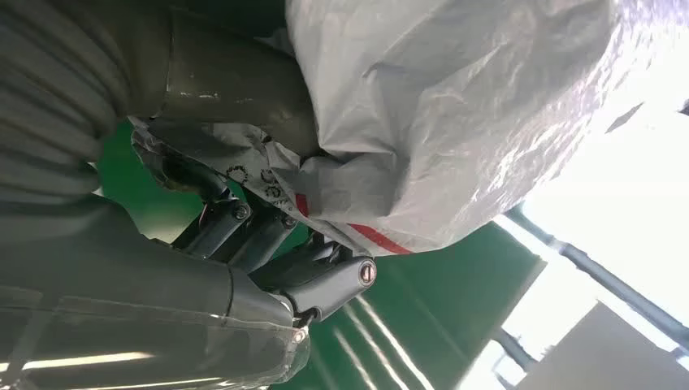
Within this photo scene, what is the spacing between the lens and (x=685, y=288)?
143.0 cm
